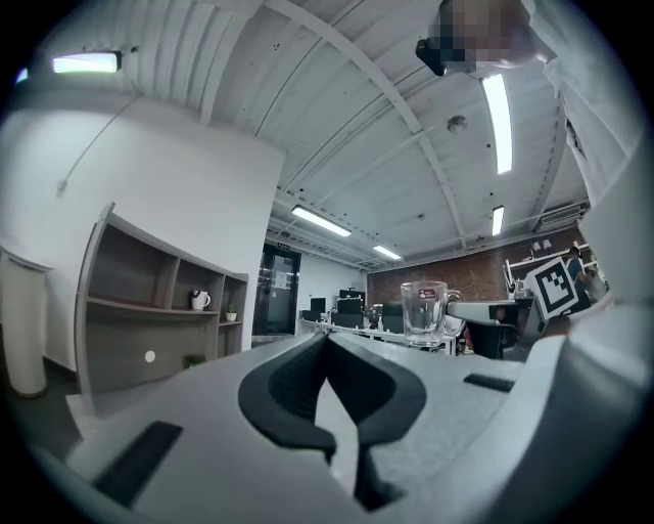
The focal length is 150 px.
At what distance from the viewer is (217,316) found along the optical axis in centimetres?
68.5

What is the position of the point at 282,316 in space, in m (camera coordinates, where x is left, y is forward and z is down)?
(1.150, 3.896, 1.611)

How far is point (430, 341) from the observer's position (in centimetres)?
20.6

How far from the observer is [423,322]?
0.21 m

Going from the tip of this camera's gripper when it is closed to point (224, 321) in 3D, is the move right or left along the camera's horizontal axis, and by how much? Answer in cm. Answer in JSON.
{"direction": "left", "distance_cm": 60.6}

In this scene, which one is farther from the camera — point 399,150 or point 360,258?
point 360,258

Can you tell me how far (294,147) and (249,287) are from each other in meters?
1.64

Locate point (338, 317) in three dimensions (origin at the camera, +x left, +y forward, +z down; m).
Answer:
(-0.265, 2.893, 1.199)

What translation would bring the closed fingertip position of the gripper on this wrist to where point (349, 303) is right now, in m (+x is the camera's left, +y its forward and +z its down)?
(-0.464, 2.731, 0.836)

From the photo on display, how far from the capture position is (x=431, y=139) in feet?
4.27

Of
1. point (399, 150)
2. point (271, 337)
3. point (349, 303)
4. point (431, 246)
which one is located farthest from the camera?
point (431, 246)

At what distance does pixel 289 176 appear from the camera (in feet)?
6.79

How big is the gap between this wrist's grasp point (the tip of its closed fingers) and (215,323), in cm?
87.1

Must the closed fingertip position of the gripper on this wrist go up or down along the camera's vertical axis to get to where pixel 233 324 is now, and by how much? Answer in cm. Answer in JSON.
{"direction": "down", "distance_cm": 40.9}

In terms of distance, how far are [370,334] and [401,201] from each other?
2263 millimetres

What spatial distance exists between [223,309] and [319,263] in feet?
13.42

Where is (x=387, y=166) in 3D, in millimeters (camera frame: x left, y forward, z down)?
(-831, 1790, -1207)

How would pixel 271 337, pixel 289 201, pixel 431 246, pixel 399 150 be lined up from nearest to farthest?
pixel 399 150 → pixel 289 201 → pixel 271 337 → pixel 431 246

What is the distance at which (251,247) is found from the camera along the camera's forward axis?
1197mm

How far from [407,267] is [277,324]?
4427 mm

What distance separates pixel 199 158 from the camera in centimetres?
99.1

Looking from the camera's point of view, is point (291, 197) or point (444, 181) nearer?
point (444, 181)

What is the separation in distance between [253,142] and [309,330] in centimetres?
419.3

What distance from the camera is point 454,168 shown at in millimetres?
1592

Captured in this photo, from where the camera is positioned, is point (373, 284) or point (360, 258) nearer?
point (360, 258)

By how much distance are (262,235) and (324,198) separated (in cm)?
124.2

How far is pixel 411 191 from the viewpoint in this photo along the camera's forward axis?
7.163 feet
